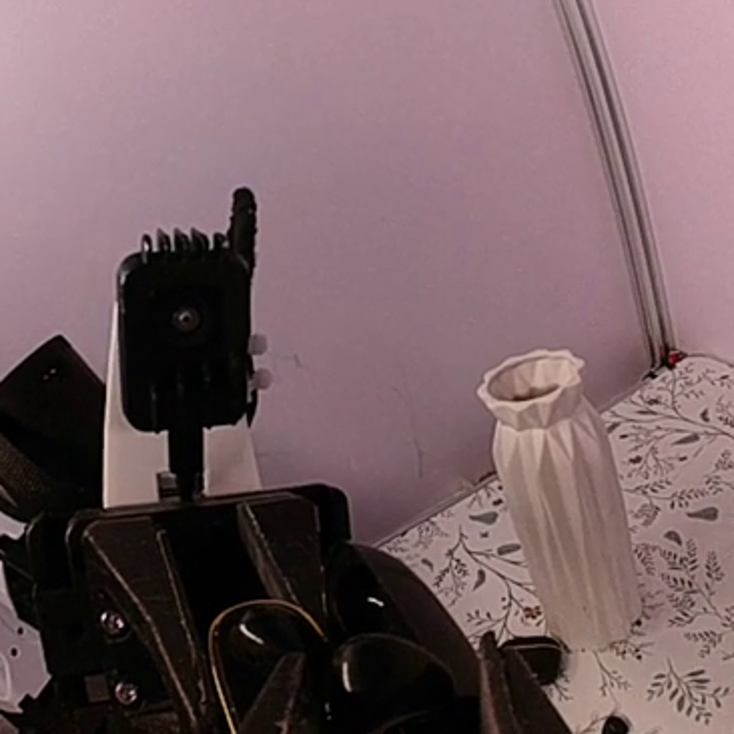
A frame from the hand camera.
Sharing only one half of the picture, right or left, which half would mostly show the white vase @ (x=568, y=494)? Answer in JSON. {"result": "right"}
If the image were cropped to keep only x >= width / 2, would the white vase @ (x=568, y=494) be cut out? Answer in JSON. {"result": "no"}
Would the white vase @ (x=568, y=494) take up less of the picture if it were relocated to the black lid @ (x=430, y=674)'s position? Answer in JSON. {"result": "no"}
